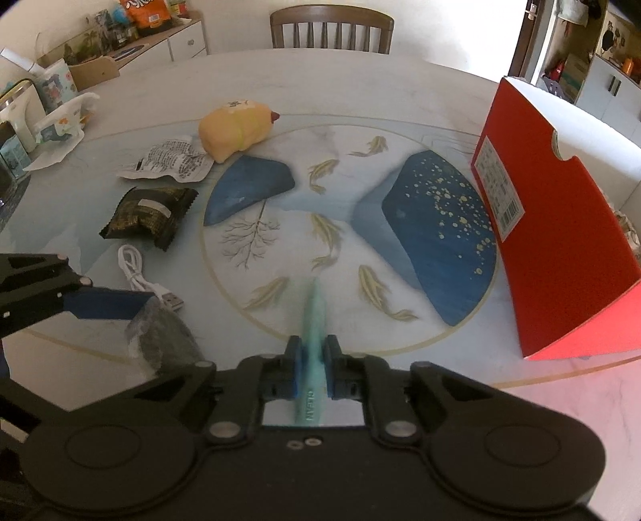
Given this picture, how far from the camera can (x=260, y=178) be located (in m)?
0.250

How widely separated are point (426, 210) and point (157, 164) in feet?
0.828

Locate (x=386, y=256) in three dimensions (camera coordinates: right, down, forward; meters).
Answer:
(0.051, -0.013, 0.207)

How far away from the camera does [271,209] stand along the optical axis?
23.1 cm

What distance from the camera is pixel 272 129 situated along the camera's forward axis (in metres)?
0.295

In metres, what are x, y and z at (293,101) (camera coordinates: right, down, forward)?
(-0.026, -0.218, 0.331)

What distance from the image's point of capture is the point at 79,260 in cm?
20.6

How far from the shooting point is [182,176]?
9.47 inches

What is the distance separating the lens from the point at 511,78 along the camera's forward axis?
0.571 feet

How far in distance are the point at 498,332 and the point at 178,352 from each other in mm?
201

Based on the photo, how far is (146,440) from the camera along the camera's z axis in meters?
0.047

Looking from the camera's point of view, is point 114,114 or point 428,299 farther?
point 114,114

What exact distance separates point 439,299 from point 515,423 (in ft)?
0.473

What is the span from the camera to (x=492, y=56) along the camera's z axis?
82.2 cm

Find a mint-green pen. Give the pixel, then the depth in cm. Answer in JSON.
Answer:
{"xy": [314, 304], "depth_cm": 18.1}

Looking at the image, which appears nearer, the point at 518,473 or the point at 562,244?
the point at 518,473

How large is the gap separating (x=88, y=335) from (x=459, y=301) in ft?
0.884

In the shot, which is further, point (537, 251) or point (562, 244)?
point (537, 251)
